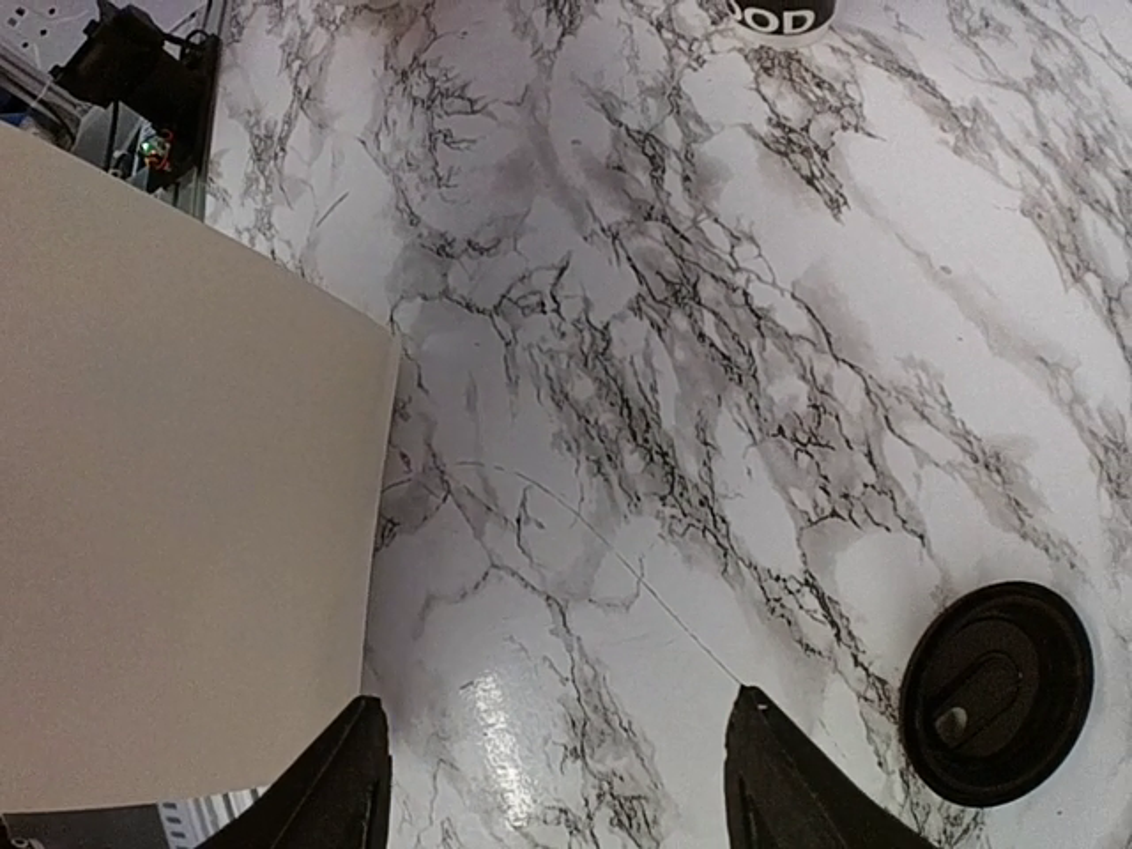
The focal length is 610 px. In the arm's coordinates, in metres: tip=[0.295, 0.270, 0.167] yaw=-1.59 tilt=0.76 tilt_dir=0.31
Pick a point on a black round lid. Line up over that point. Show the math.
Black round lid: at (996, 694)
Spot straight below the gripper: (664, 638)
Gap right in the picture ≈ 0.142 m
Gap up in the picture ≈ -0.035 m
Picture right, in the arm's axes = (cos(yaw), sin(yaw)) = (cos(-1.59), sin(-1.59)) = (-0.019, -1.000)
Picture up, in the arm's axes = (-sin(yaw), cos(yaw)) = (1.000, -0.019)
Move = gap right * picture right + gap up * picture up = 0.142 * (-0.019, -1.000) + (-0.035) * (1.000, -0.019) = (-0.038, -0.141) m
Target = tip + move = (0.295, 0.270) + (-0.038, -0.141) = (0.257, 0.129) m
Distance to move = sqrt((-0.038)^2 + (-0.141)^2) = 0.146 m
Already lined up (within 0.02 m)? 0.146 >= 0.02, so no
